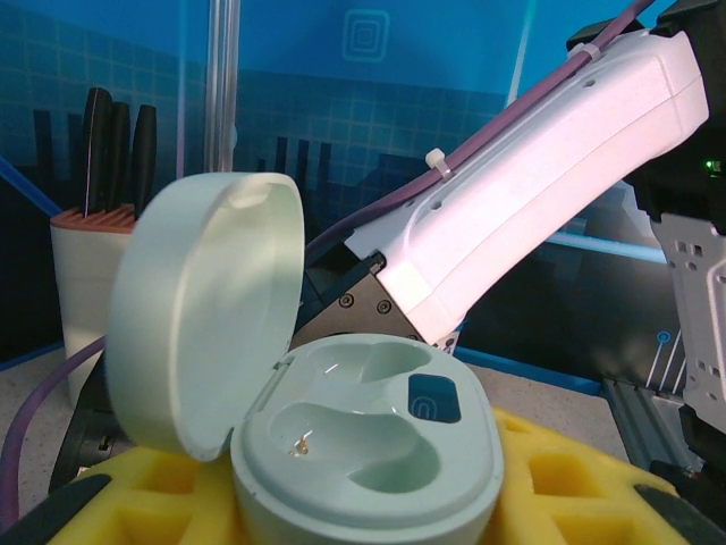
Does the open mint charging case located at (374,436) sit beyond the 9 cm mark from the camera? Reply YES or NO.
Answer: NO.
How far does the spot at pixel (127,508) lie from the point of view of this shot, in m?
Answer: 0.06 m.
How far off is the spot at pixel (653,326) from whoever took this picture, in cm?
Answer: 66 cm.
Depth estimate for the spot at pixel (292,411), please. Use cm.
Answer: 8 cm.
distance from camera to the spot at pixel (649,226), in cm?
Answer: 63 cm.
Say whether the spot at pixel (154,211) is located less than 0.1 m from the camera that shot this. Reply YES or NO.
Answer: YES.
